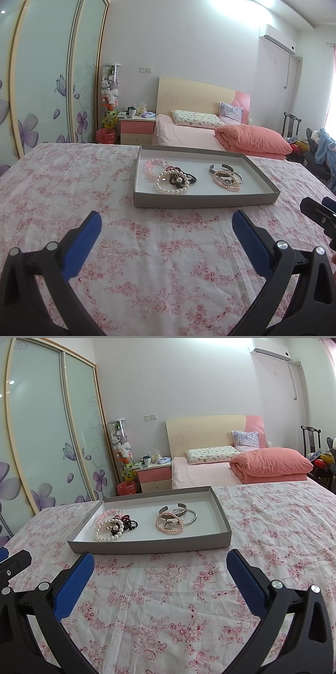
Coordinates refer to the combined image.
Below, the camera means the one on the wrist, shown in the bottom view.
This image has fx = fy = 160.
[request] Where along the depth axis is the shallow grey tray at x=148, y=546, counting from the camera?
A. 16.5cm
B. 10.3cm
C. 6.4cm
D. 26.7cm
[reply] D
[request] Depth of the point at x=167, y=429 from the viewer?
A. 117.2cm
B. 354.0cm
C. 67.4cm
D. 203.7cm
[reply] D
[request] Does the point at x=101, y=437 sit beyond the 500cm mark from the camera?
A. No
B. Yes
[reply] A
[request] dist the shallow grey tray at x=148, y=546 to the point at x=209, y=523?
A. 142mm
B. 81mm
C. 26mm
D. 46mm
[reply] A
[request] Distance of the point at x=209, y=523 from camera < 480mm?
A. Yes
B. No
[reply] A
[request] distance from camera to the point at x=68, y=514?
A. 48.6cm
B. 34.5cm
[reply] A
